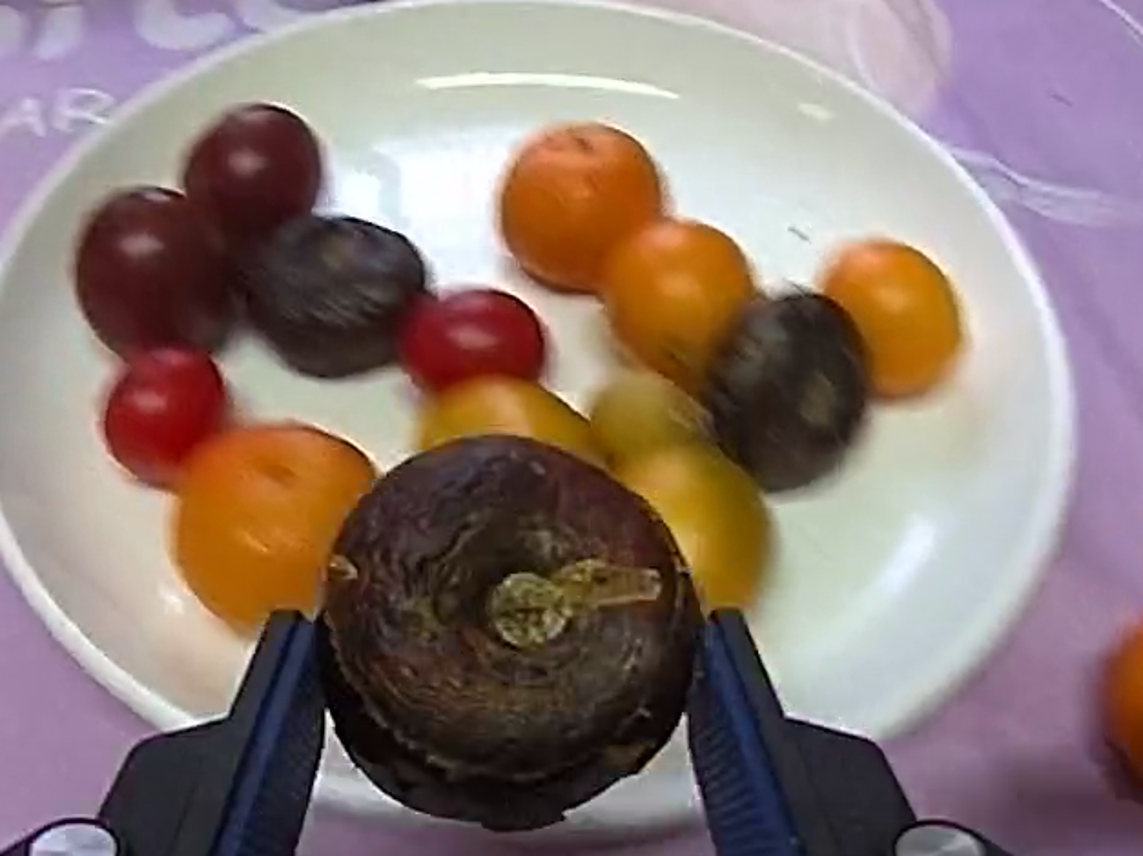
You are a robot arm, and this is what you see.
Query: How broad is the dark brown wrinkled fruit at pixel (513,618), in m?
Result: 0.04 metres
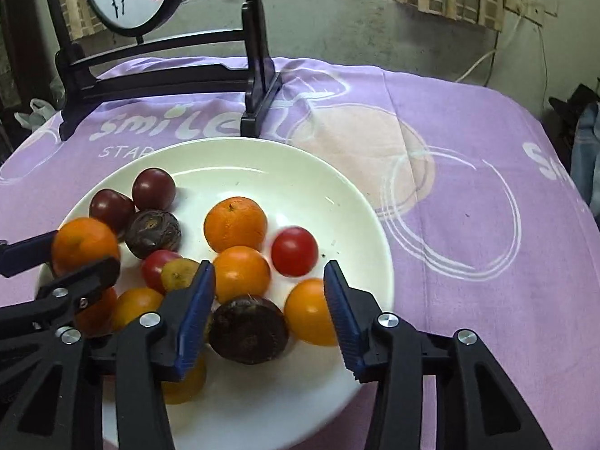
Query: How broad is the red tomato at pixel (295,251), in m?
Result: 0.03 metres
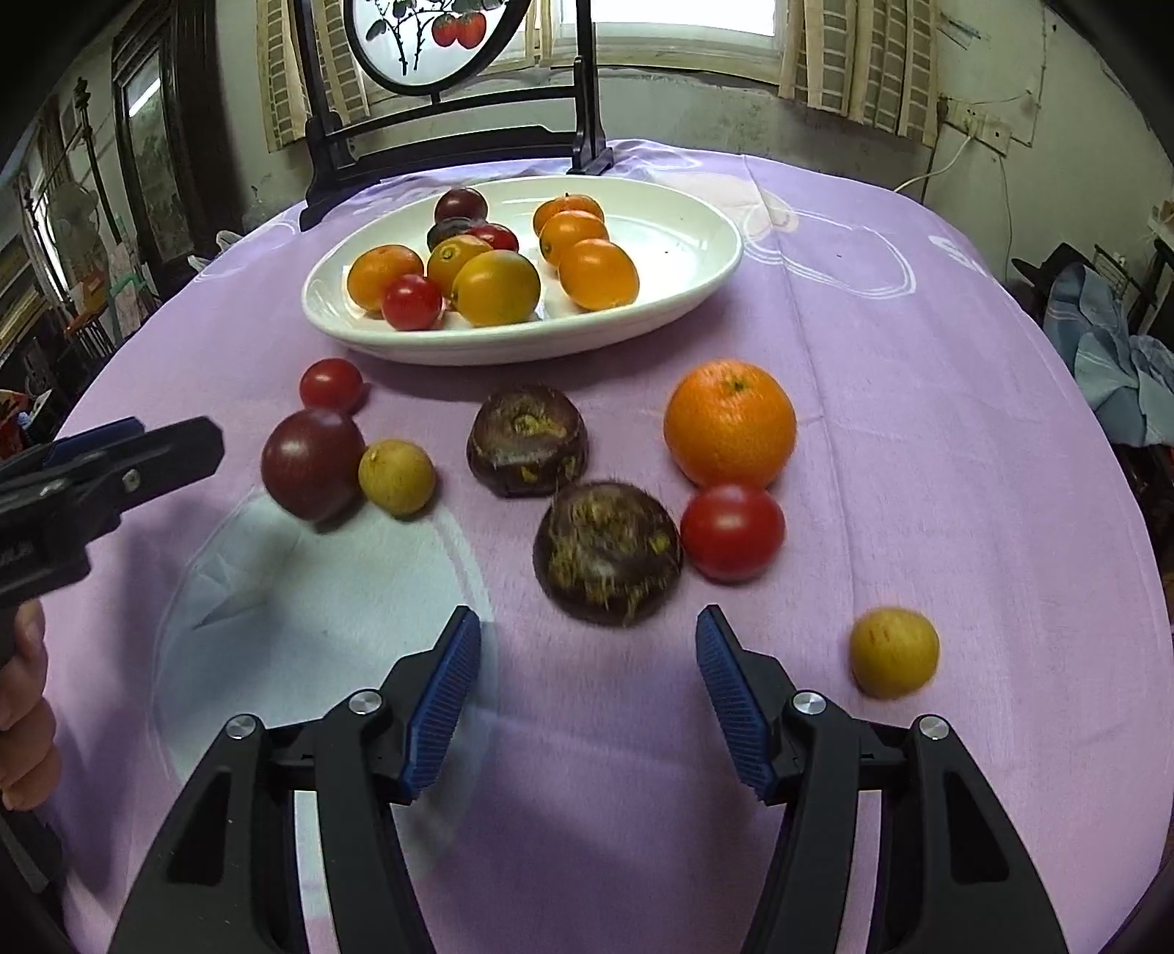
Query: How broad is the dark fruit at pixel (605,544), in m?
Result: 0.04 metres
